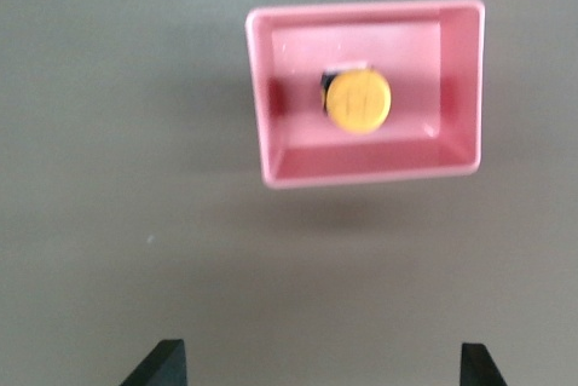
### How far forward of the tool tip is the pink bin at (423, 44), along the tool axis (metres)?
About 0.204m.

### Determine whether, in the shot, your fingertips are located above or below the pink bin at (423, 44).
Below.

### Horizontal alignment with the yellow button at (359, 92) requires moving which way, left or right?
Right.

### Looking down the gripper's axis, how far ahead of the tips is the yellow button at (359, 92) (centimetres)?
About 12.4cm.

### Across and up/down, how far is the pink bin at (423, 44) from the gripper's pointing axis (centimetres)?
Right 6.2cm, up 14.2cm.

